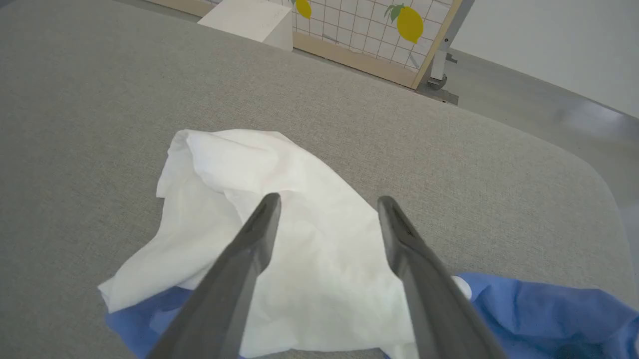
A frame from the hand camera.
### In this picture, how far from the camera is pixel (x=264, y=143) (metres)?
0.244

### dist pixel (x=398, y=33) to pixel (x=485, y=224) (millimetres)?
679

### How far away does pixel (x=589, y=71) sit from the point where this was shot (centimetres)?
73.6

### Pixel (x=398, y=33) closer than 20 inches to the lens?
No.

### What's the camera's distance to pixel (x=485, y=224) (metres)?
0.260

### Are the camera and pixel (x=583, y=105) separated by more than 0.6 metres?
Yes.

